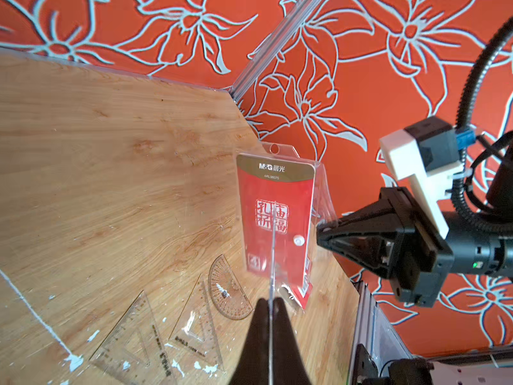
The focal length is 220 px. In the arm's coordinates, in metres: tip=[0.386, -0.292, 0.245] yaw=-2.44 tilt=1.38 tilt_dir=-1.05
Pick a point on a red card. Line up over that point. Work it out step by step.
Red card: pixel (276, 182)
Where the gripper would land: (111, 380)
Gap right in the image: about 0.025 m
Gap up in the image: about 0.114 m
Image right, in the arm's axes = (cos(yaw), sin(yaw)) = (cos(-2.44), sin(-2.44)) = (-0.764, -0.645)
Image up, in the arm's axes = (-sin(yaw), cos(yaw)) = (0.645, -0.764)
Move = gap right * image right + gap up * image up = 0.025 * (-0.764, -0.645) + 0.114 * (0.645, -0.764) = (0.054, -0.103) m
Target = tip + move = (0.386, -0.292) + (0.054, -0.103) = (0.440, -0.395) m
Length of the move = sqrt(0.054^2 + (-0.103)^2) = 0.116 m
Lined up before the move (within 0.02 m)? 0.116 >= 0.02, so no
